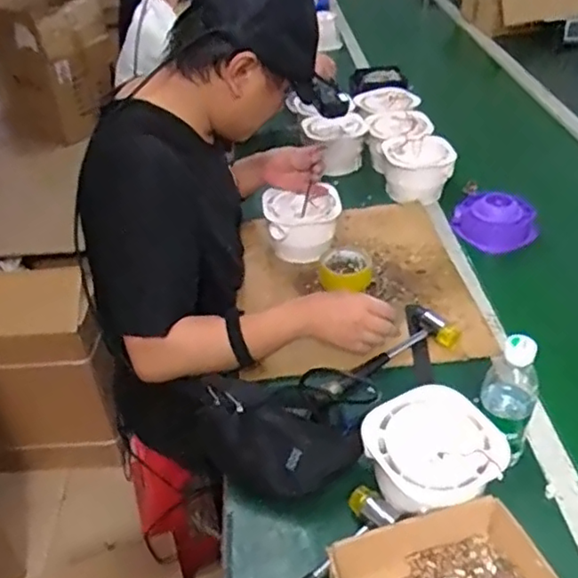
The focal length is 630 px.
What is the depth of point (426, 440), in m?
0.68
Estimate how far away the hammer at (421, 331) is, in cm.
92.0
